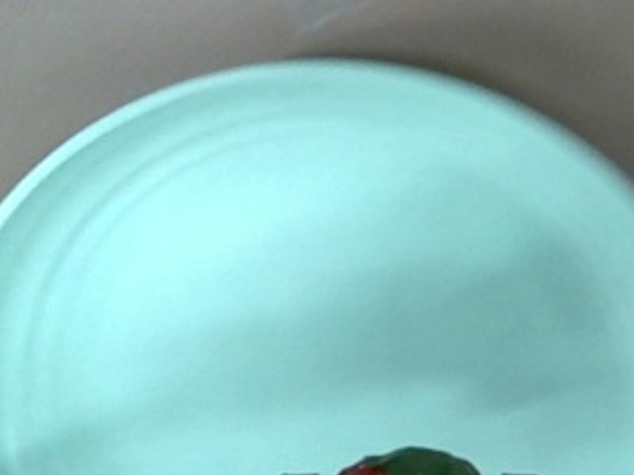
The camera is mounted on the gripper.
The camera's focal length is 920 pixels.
(1) Work out how far the pale mint-green plate at (195, 290) is from the camera's viewpoint. [millimeters] Tell me briefly.
Solution: 245mm.
(2) So how far is the spot at pixel (407, 383) from the pale mint-green plate at (195, 290)? [millimeters] Tell me briefly.
Solution: Around 60mm.
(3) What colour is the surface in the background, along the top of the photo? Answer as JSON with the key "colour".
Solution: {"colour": "brown"}
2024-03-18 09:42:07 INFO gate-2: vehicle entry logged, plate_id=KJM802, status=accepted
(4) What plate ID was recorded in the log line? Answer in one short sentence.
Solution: The recorded plate ID was KJM802.
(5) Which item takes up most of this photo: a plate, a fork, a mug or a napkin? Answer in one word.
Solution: Plate
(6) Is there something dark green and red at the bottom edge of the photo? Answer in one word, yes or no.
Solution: Yes
(7) Along the viewing direction, how far away is the spot at pixel (134, 300)? [millimeters] Tell me briefly.
Solution: About 247mm.
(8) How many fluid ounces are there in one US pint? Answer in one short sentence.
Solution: One US pint contains 16 US fluid ounces.
